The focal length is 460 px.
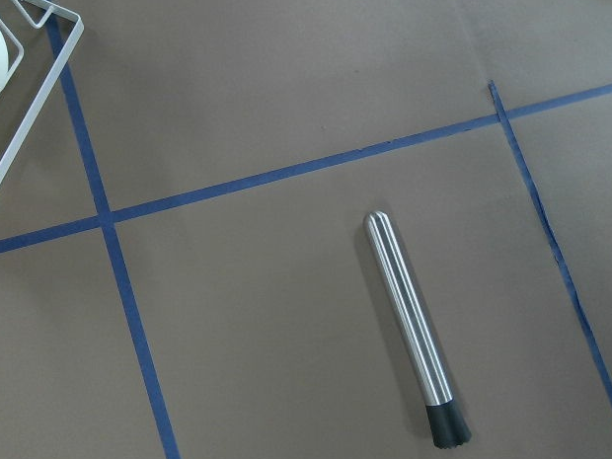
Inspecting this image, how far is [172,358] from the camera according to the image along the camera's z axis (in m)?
0.369

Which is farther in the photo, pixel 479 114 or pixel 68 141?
pixel 479 114

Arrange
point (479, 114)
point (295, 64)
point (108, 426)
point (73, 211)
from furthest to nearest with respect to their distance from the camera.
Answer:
1. point (479, 114)
2. point (295, 64)
3. point (73, 211)
4. point (108, 426)

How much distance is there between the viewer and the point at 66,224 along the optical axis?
370mm

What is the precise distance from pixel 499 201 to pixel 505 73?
14.6cm

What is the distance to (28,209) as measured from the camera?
0.366m

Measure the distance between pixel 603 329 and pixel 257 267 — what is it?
1.172ft

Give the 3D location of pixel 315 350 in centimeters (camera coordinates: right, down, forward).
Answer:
(0.8, 10.5, 39.5)

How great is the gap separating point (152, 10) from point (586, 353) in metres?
0.531

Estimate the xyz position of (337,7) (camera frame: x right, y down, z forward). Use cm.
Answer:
(3.1, -22.5, 46.5)

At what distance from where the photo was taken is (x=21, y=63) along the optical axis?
38.4 cm

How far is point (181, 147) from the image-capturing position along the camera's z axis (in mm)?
403

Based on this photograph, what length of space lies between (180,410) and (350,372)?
5.68 inches

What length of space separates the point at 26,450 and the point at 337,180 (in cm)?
32.8

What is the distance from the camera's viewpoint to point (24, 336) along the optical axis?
0.348 m

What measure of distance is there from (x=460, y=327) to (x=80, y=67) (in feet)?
1.351

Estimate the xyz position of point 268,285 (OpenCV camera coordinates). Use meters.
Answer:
(-0.032, 0.049, 0.397)

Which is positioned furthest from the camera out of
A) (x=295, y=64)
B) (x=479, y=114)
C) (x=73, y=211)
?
(x=479, y=114)

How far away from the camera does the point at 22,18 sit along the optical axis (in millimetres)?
391

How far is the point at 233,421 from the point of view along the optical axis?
0.370 meters

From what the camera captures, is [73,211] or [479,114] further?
[479,114]

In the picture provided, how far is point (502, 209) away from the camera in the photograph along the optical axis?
0.464m

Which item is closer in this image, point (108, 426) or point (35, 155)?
point (108, 426)
